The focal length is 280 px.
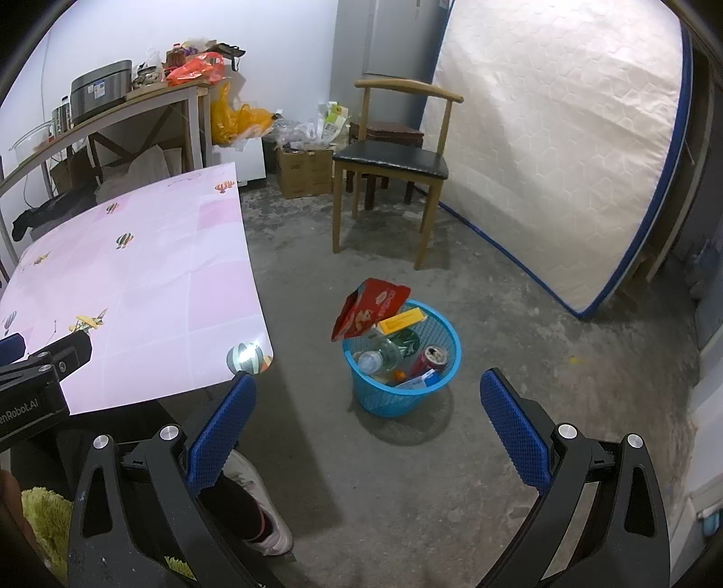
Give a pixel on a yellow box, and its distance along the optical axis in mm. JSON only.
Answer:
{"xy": [401, 320], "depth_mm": 572}

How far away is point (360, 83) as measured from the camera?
34.42 inches

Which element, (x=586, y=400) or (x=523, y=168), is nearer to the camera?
(x=586, y=400)

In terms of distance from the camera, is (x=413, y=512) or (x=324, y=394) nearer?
(x=413, y=512)

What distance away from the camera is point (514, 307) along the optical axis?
99.0 cm

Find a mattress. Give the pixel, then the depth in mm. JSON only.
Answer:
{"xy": [556, 149], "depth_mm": 872}

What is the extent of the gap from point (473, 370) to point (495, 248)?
793 mm

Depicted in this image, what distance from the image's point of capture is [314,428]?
1.950 feet

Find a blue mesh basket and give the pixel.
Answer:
[388,398]

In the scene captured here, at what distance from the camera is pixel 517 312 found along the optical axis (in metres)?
0.97

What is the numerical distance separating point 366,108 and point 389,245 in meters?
0.62

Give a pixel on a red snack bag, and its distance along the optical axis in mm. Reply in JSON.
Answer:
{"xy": [368, 305], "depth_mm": 526}

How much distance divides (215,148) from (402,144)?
1.10 meters

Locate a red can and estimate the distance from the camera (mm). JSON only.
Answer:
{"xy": [431, 357], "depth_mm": 562}

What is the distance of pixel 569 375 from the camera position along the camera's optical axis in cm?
76.5

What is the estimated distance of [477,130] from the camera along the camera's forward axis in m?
1.19

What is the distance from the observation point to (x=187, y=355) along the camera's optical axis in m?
0.19

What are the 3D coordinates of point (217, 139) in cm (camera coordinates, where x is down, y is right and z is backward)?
(-96.8, -91.9, -130.8)

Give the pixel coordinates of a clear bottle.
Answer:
(377, 357)

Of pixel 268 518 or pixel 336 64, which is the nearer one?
pixel 268 518

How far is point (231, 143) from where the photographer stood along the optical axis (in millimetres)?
1350

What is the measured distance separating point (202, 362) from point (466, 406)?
0.67 m

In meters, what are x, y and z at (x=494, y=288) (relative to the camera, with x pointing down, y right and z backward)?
(-0.039, 0.520, -1.063)
